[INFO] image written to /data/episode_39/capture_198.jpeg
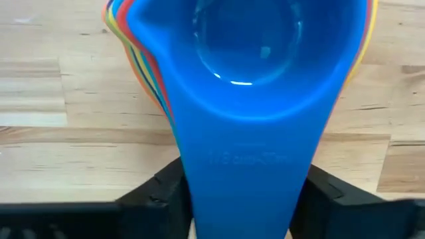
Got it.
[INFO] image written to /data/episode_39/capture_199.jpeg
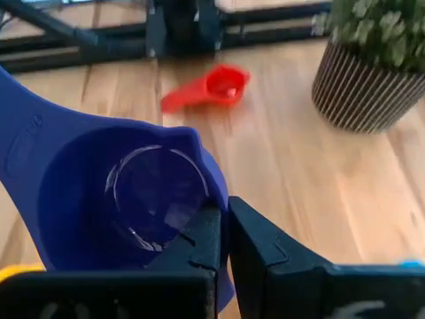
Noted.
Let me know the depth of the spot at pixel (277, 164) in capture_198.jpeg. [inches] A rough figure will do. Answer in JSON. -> {"value_in": 3}
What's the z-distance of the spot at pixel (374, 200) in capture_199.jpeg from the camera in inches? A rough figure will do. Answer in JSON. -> {"value_in": 14}
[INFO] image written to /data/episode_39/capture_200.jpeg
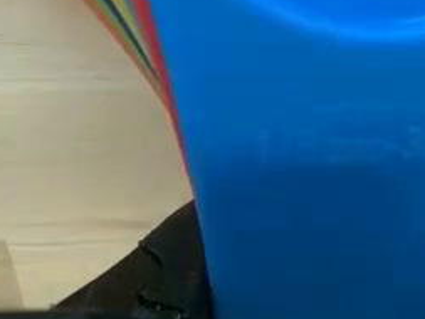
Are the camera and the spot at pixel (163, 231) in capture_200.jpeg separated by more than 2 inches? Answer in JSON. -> {"value": true}
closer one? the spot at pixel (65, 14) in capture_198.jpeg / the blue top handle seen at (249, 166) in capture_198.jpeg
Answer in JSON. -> {"value": "blue top handle seen at (249, 166) in capture_198.jpeg"}
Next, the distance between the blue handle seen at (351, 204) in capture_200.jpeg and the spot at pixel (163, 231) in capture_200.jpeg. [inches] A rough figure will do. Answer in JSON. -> {"value_in": 1}
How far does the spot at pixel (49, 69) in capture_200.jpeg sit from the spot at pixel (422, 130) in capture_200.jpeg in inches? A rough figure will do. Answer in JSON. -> {"value_in": 4}
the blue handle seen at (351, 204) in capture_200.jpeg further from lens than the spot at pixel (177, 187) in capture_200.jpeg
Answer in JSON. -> {"value": false}
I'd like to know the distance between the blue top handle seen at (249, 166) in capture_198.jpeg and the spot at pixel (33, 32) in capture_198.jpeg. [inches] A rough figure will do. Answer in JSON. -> {"value_in": 6}
